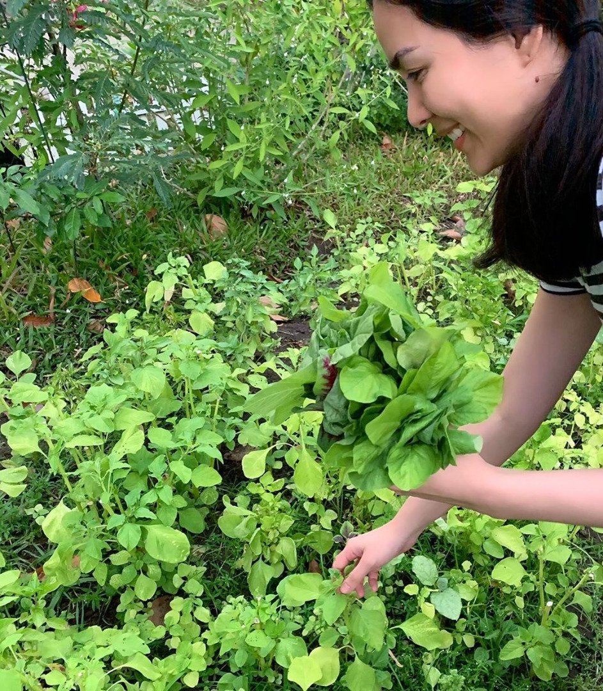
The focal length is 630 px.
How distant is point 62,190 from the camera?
229 cm

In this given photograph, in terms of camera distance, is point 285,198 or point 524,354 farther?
point 285,198

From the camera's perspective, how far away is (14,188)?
2.15 m

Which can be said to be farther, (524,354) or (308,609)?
(308,609)

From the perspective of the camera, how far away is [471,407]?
2.63 ft

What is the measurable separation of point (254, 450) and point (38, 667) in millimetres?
837

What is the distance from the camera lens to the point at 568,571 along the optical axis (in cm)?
165

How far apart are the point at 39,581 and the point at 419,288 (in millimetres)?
1649

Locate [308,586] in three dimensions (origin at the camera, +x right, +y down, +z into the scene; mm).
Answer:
(15, 513, 1348)

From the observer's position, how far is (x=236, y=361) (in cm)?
199

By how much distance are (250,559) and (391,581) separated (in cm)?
38

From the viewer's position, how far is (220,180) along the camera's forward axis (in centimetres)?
276

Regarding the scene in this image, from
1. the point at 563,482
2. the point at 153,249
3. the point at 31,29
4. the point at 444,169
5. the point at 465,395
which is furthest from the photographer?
the point at 444,169

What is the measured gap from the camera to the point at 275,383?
0.83 metres

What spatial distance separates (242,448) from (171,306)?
0.56m

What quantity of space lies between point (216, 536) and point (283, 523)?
0.96 ft

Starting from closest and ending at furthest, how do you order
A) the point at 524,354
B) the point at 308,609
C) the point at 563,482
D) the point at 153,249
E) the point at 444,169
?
1. the point at 563,482
2. the point at 524,354
3. the point at 308,609
4. the point at 153,249
5. the point at 444,169

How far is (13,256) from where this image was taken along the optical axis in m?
2.62

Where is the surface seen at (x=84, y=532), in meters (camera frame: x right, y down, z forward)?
(-0.51, 0.44, 1.49)

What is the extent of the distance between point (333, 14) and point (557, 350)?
2.18 meters

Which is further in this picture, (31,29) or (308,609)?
(31,29)

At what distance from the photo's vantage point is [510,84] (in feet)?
3.29

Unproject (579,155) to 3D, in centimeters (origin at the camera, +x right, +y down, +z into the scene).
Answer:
(44, -30, 101)
